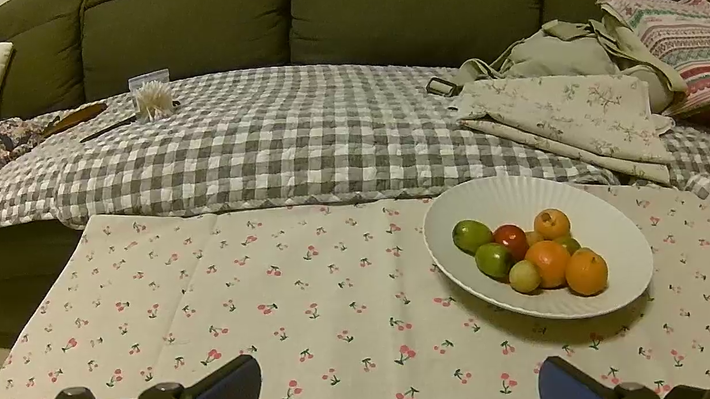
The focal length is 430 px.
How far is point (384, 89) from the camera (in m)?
0.710
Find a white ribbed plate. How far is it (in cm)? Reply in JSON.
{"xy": [497, 200], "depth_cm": 44.0}
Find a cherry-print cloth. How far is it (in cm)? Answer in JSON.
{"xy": [388, 371], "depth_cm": 30.3}
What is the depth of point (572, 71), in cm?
65.8
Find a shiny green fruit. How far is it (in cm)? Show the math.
Position in the image: (471, 234)
Opposite edges: (457, 246), (483, 224)
Span in the image = sqrt((483 - 457)^2 + (246 - 224)^2) = 34 px
Physical span: about 3.1 cm
Distance = focal length * physical span / span in the image = 430 * 3.1 / 34 = 39.2 cm
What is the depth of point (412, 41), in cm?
84.7
